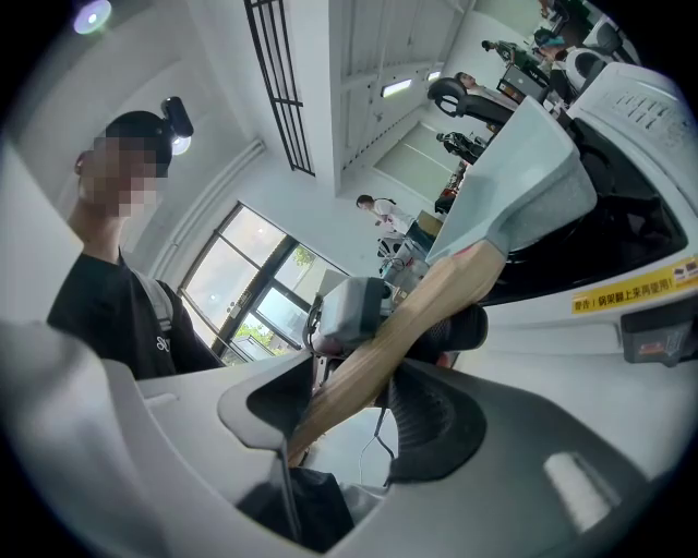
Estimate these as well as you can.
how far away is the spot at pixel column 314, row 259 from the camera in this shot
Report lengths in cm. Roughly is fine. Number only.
314
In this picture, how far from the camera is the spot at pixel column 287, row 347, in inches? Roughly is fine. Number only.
115
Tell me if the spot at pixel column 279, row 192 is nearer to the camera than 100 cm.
nope
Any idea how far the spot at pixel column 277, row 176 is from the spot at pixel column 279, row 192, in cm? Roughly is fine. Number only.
47
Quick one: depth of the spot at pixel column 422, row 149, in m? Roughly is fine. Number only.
3.56
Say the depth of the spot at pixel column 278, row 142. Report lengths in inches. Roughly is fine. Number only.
105
